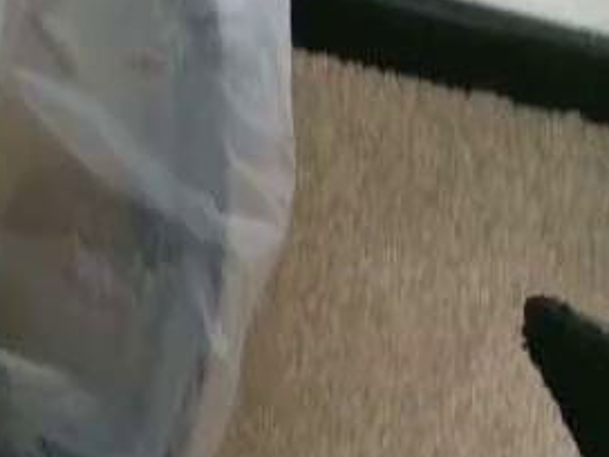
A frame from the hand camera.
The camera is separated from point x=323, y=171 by 17.3 inches.
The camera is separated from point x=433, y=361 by 16.3 inches.
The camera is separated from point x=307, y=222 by 16.8 inches.
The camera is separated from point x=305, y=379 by 15.5 inches.
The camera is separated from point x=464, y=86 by 19.0 inches.
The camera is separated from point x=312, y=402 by 15.3 inches.
